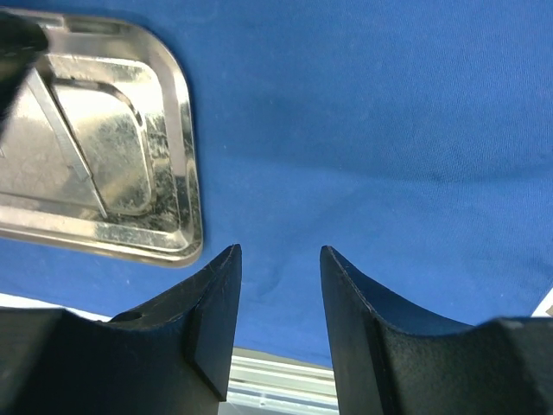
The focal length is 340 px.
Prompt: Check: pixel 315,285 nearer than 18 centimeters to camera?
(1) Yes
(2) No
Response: 2

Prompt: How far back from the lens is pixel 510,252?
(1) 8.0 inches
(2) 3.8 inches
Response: 1

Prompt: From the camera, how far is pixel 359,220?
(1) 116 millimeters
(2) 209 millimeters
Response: 2

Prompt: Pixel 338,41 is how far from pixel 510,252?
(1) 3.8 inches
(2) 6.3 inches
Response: 2

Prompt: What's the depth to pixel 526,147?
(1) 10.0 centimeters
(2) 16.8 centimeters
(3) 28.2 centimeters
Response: 2

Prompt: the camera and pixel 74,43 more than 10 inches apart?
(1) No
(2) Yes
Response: 1

